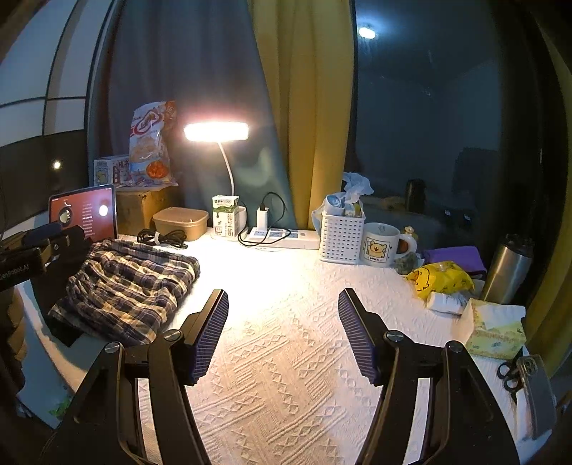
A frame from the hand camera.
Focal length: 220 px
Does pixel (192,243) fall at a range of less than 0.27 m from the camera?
no
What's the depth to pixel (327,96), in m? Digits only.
0.414
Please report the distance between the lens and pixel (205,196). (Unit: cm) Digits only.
64.3
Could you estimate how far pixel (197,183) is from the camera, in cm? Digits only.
63.1
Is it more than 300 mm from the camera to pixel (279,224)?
yes
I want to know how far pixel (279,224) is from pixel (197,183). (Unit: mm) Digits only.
283
